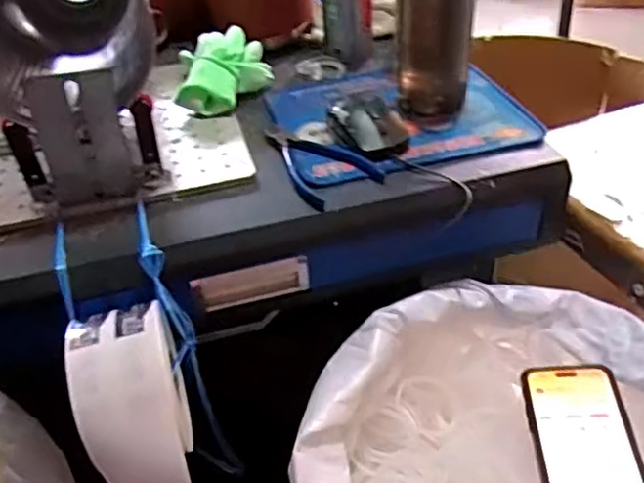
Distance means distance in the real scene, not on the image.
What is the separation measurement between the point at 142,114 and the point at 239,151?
0.382 feet

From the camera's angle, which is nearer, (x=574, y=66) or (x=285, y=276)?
(x=285, y=276)

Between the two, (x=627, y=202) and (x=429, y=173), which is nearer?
(x=429, y=173)

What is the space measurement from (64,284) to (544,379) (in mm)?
445

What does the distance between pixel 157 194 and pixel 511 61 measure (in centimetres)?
104.8

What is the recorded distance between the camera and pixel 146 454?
1.590ft

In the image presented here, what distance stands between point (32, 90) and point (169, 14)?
0.395 metres

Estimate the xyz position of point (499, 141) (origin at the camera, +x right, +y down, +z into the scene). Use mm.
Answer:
(178, -100, 655)

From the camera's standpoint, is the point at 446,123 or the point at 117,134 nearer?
the point at 117,134

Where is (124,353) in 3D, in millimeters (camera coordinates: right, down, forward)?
(-150, 85, 489)

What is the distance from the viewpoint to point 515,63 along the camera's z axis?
142.2 cm

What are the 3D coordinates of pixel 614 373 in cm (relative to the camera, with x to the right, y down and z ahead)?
(27.4, 12.3, 61.7)

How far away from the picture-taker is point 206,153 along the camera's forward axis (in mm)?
659

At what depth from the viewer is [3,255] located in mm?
562

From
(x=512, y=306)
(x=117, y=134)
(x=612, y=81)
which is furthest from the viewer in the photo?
(x=612, y=81)

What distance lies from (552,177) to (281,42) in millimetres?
401

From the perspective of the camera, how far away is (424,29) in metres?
0.645

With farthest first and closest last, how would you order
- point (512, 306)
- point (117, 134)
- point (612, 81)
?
point (612, 81) > point (512, 306) > point (117, 134)

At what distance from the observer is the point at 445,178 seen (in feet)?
2.018

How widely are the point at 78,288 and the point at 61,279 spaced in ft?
0.056

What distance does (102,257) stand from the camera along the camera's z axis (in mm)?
561

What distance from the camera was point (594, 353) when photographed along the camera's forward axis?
62.9cm

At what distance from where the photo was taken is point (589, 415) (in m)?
0.583
